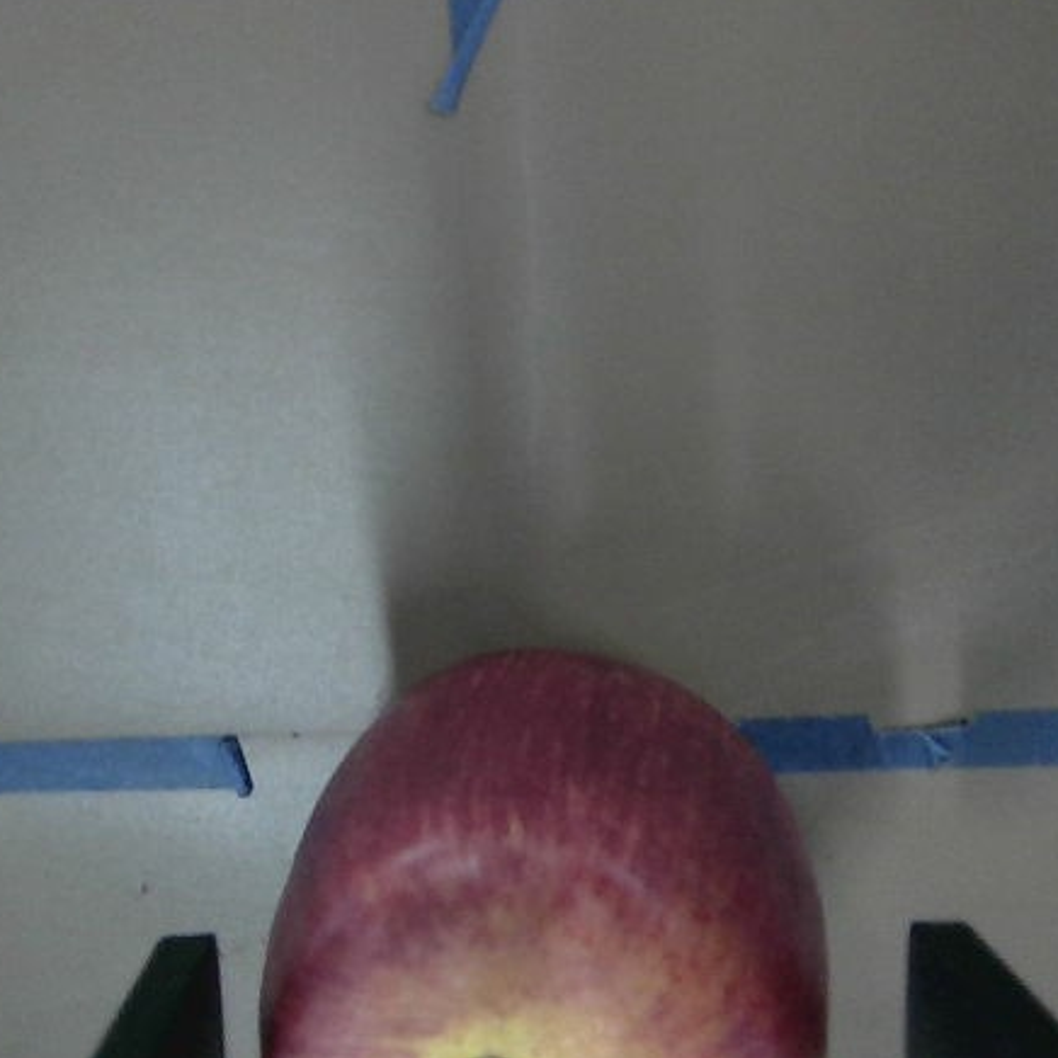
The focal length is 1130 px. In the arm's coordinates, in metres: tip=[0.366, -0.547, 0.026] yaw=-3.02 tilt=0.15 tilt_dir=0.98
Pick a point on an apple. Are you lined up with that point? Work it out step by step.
Apple: at (552, 923)
Going straight down, the gripper lands at: (556, 954)
Error right in the image ~ 0.001 m
Error up in the image ~ 0.024 m
Image right, in the arm's axes = (cos(yaw), sin(yaw)) = (cos(-3.02), sin(-3.02)) = (-0.993, -0.121)
Image up, in the arm's axes = (-sin(yaw), cos(yaw)) = (0.121, -0.993)
Move = error right * image right + error up * image up = 0.001 * (-0.993, -0.121) + 0.024 * (0.121, -0.993) = (0.002, -0.024) m
Goal = tip + move = (0.366, -0.547) + (0.002, -0.024) = (0.368, -0.571) m
Length of the move = sqrt(0.002**2 + (-0.024)**2) = 0.024 m
Lined up (within 0.02 m)? 0.024 >= 0.02, so no
